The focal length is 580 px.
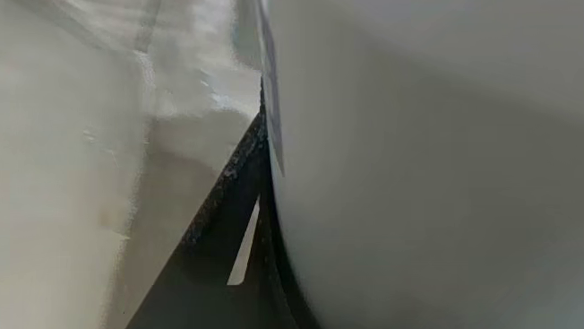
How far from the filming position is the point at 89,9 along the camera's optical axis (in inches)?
18.78

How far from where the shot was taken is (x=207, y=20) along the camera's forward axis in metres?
0.482

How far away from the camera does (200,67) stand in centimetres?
46.9

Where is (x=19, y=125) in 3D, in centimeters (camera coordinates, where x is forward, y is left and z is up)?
(43.6, 19.3, 2.9)

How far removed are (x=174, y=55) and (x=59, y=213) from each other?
0.484 feet

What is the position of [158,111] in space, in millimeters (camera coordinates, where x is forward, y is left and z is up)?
(457, 100, 41)

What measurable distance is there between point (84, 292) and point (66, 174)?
8.5 cm

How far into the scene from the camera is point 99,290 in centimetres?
40.4

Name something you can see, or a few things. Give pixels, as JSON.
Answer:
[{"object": "bottle", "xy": [543, 96]}]

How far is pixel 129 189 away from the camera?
43.1cm

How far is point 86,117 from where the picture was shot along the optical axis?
444 mm

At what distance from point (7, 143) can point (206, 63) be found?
0.153 metres

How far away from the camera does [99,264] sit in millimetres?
409

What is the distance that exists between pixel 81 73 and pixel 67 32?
3.7 centimetres

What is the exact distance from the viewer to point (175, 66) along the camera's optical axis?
0.469m
